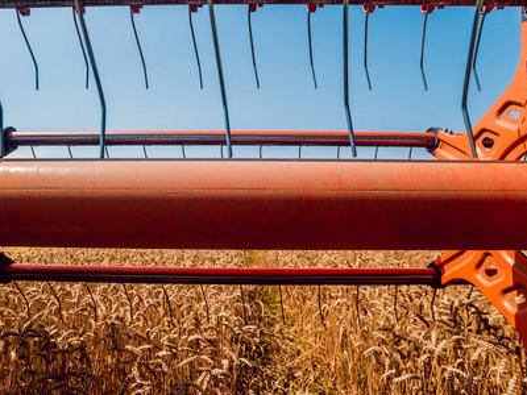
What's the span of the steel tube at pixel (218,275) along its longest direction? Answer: Approx. 1.45 meters
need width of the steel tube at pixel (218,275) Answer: Approx. 0.05 meters
